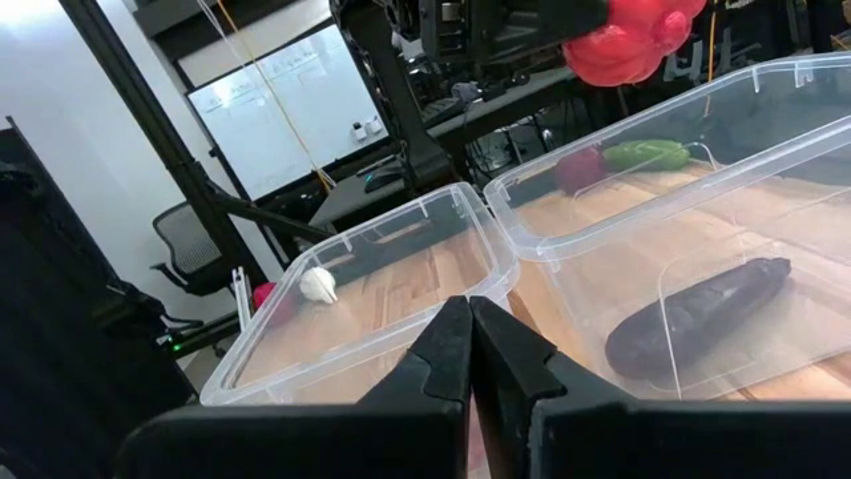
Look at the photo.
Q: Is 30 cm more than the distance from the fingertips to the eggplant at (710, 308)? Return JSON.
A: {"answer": true}
